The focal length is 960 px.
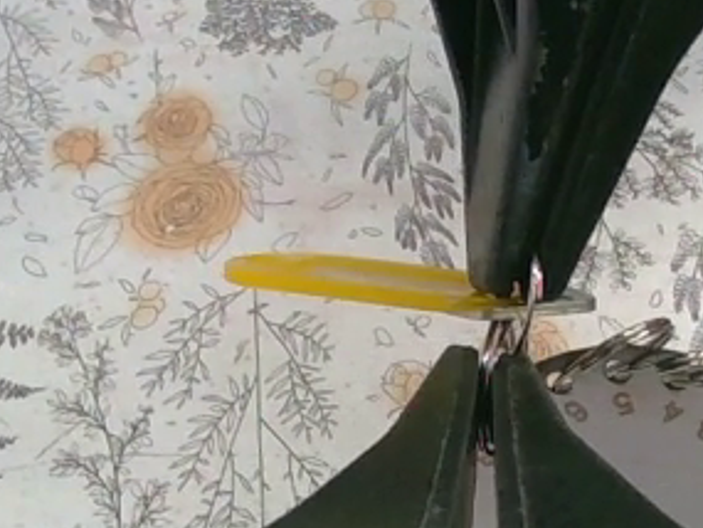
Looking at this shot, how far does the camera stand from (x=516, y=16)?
4.24 inches

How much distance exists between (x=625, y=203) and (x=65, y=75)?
237 millimetres

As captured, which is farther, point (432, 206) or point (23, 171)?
point (23, 171)

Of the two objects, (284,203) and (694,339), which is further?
(284,203)

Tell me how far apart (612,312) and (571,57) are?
22.1 cm

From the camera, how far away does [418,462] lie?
9.8 centimetres

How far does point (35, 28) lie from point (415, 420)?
375 millimetres

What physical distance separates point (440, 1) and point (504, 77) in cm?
2.4

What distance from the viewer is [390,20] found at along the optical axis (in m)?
0.407

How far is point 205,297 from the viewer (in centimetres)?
34.6

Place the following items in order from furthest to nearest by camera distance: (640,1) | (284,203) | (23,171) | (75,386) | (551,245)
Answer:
(23,171) > (284,203) > (75,386) > (551,245) > (640,1)

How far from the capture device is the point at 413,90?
15.12 inches

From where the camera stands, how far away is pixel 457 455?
0.101 metres

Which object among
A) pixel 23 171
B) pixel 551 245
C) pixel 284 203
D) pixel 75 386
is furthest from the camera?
pixel 23 171

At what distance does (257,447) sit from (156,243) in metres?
0.092

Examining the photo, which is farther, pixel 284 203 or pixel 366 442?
pixel 284 203

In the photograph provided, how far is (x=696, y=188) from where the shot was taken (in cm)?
33.6

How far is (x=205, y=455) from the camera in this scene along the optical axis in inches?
12.35

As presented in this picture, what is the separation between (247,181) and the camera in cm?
37.2

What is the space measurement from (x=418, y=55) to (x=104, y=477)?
20.0cm

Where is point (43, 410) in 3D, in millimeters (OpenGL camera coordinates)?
(-99, -48, -333)

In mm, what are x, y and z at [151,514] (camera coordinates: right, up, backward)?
(-60, -76, -307)

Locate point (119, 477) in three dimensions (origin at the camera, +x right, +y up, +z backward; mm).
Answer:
(-71, -66, -315)
